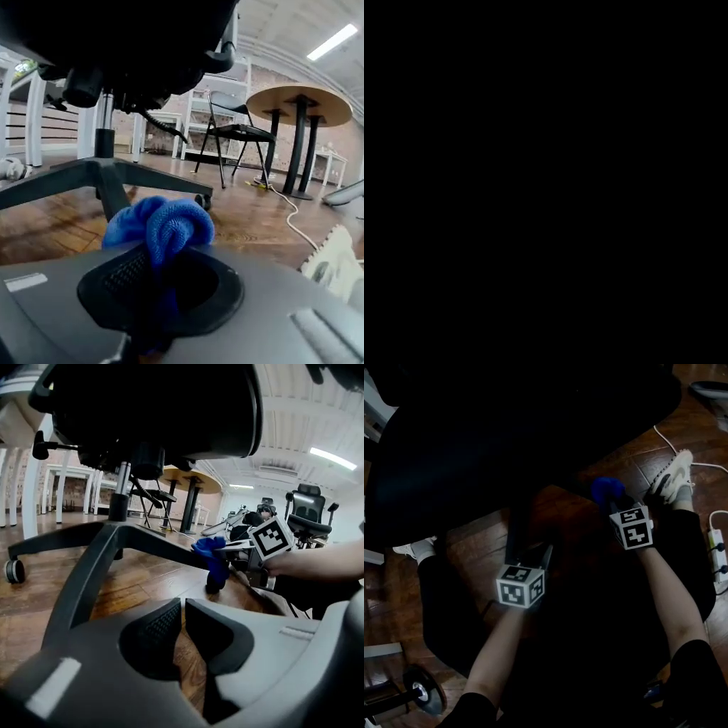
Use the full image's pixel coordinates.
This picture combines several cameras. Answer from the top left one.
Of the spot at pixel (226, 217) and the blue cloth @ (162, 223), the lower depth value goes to the blue cloth @ (162, 223).
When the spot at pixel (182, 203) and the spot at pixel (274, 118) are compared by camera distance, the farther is the spot at pixel (274, 118).
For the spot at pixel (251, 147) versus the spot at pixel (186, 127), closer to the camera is the spot at pixel (186, 127).
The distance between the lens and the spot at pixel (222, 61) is 22.2 centimeters.
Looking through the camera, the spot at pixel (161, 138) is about 263.3 centimeters away.
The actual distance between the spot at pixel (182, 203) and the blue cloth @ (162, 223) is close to 2.1 centimeters.
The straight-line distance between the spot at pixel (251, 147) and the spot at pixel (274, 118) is 159.7 centimeters.
